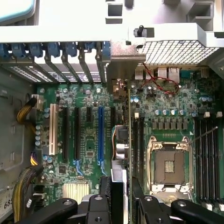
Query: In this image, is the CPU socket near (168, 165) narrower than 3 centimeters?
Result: nope
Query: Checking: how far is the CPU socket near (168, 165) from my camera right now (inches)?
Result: 12.2 inches
